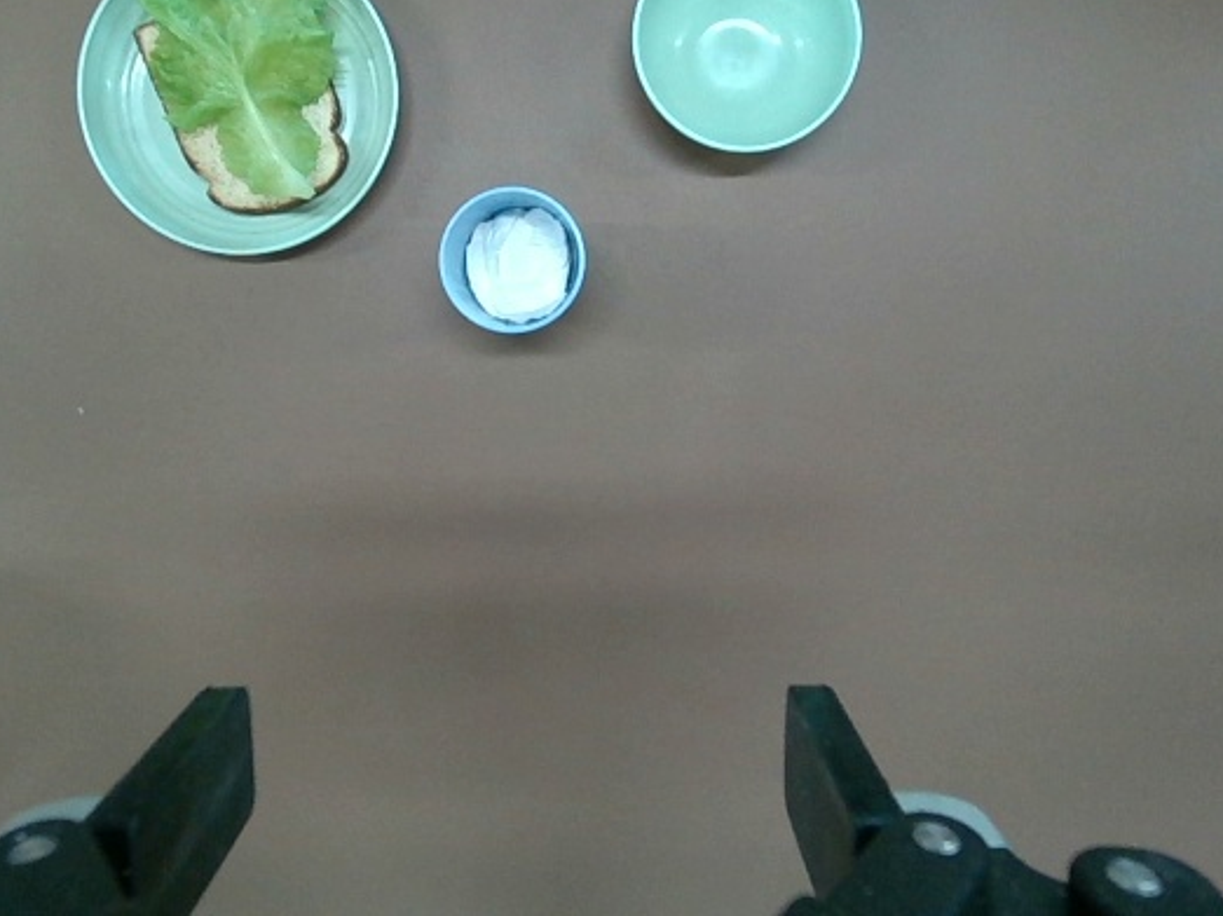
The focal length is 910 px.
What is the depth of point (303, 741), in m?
0.61
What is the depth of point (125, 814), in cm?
11.4
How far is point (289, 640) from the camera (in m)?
0.61
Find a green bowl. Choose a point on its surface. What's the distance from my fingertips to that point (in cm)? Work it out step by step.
Where the fingertips would meet: at (522, 707), depth ≈ 16.4 cm
Green bowl: at (746, 12), depth ≈ 56.7 cm
Forward = object depth - fingertip depth = 56.7 - 16.4 = 40.3 cm
Right of the fingertips ≈ 11.5 cm
Down from the fingertips ≈ -28.2 cm
Total distance = √(forward² + right² + down²) = √(40.3² + 11.5² + (-28.2)²) = 50.5 cm
